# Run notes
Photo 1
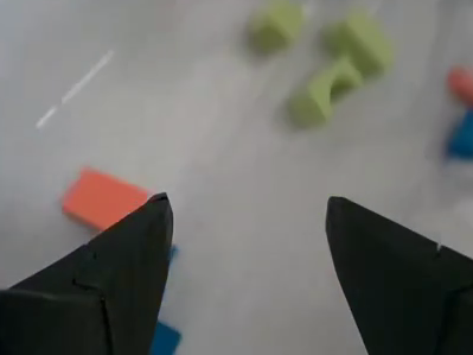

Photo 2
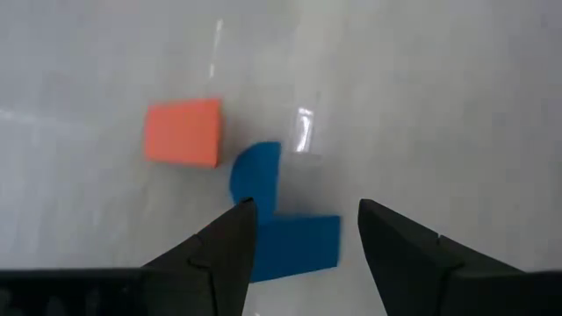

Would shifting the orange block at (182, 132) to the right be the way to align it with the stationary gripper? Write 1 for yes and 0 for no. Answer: 1
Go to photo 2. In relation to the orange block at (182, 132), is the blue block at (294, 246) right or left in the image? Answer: Right
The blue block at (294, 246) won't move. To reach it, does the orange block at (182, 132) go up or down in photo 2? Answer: Down
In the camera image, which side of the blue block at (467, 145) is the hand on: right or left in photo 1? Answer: Left
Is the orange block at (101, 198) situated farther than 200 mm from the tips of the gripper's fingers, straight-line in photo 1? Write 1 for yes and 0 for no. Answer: 0
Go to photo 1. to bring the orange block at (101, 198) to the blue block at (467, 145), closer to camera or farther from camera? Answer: Farther
